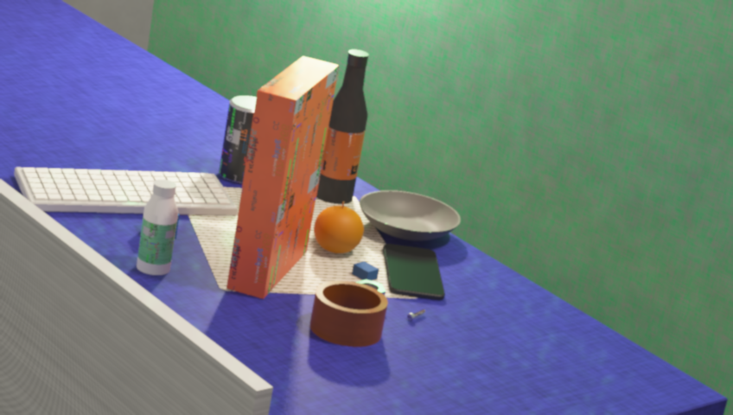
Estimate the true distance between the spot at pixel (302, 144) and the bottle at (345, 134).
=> 0.34 meters
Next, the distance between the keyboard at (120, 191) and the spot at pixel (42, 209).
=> 0.13 meters or so.
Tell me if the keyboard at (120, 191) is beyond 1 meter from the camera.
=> yes
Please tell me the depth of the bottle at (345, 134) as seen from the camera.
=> Somewhere near 2.67 meters.
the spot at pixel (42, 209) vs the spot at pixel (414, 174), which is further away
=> The spot at pixel (414, 174) is farther.
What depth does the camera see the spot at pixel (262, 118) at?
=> Approximately 2.27 meters.
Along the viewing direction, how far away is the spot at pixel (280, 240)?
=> 2.36 meters.
